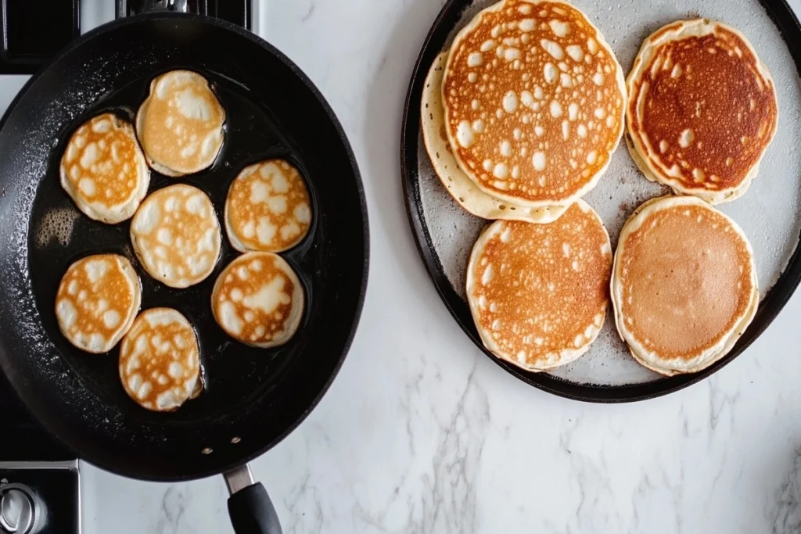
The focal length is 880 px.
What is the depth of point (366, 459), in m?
0.58
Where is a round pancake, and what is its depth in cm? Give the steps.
Position in the image: (700, 109)
Edges: (691, 21), (712, 203)
Size in pixels = sqrt((712 - 691)^2 + (203 - 21)^2) = 183 px
True size ≈ 11.3 cm
Distance = focal length * true size / size in pixels = 880 * 11.3 / 183 = 54.3 cm
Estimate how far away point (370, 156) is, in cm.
56.3
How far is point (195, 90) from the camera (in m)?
0.54
